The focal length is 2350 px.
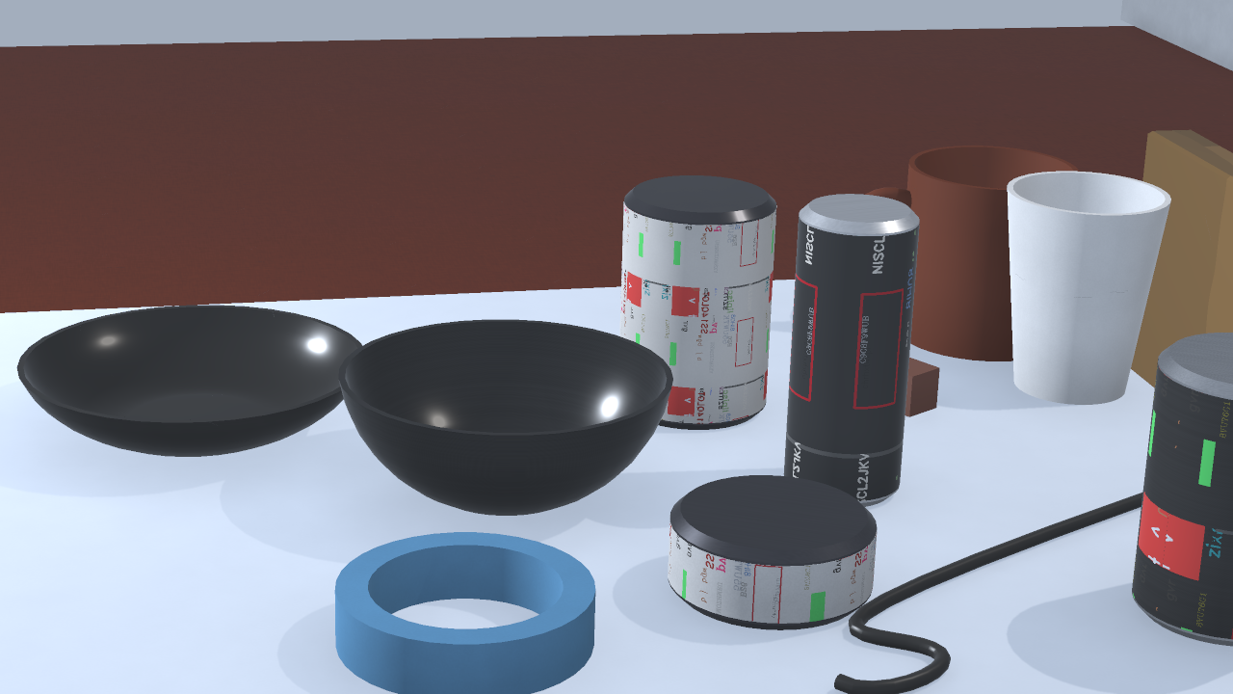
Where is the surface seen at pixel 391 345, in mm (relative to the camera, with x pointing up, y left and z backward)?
(1, 105, -1094)

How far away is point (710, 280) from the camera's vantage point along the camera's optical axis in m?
1.114

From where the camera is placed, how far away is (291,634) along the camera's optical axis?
0.924 metres

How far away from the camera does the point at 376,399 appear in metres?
1.080

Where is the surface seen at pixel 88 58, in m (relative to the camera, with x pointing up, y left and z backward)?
(0.657, 1.203, -5.352)

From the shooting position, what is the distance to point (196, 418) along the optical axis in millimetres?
1127

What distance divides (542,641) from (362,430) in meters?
0.181

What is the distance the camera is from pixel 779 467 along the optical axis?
110.2cm

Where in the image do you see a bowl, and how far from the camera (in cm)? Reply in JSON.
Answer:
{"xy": [189, 377], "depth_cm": 117.2}

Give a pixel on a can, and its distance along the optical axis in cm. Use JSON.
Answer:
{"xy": [852, 343], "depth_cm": 102.8}

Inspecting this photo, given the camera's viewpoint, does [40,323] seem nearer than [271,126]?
Yes

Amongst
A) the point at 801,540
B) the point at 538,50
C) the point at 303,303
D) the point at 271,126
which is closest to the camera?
the point at 801,540

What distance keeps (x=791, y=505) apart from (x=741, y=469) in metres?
0.128

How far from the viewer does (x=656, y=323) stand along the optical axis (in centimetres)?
112.7

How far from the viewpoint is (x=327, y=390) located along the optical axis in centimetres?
113.9

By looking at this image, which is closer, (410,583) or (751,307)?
(410,583)

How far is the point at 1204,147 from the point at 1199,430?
1.767m

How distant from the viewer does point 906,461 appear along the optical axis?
1114 millimetres

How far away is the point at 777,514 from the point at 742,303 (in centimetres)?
18.5
